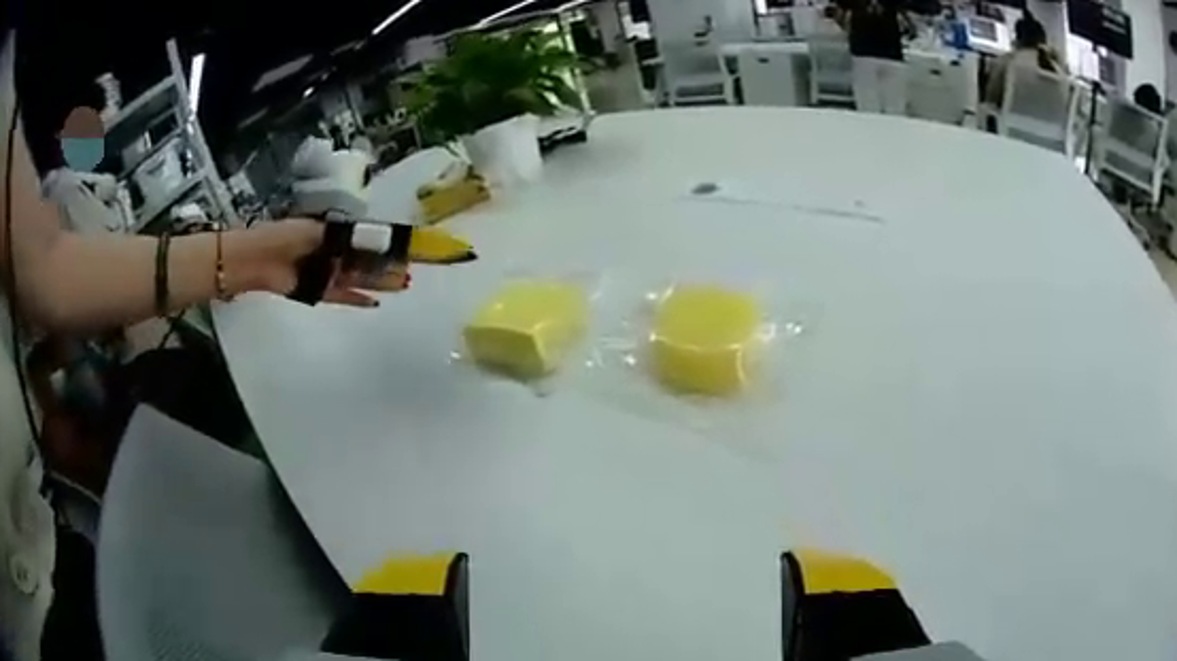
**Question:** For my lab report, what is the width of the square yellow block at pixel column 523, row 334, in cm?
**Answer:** The square yellow block at pixel column 523, row 334: about 10.0 cm.

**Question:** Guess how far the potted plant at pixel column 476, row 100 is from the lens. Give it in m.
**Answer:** It's roughly 0.668 m from the lens.

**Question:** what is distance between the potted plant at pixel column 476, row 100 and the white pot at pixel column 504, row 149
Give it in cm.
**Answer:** It comes to 12.2 cm.

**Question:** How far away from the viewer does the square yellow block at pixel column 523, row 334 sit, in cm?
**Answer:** Roughly 34.3 cm from the viewpoint.

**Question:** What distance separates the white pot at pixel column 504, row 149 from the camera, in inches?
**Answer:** The depth is 30.4 in.

